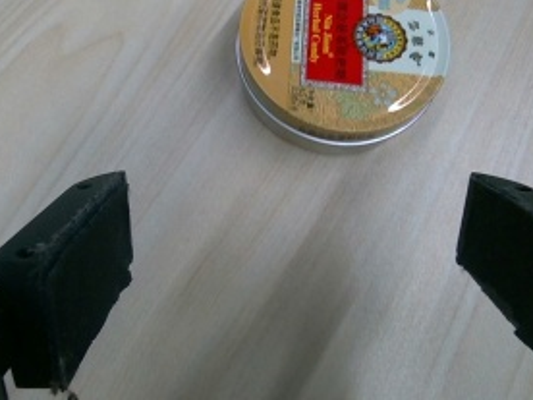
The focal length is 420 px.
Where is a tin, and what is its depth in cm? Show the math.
Pixel: (342, 45)
Edge pixels: (236, 50), (448, 50)
Apparent size = 448 - 236 = 212 px
True size ≈ 6.9 cm
Distance from the camera = focal length × true size / apparent size = 420 × 6.9 / 212 = 13.7 cm
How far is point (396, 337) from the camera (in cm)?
13.5
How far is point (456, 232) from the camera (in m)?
0.145
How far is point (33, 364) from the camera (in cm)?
6.5
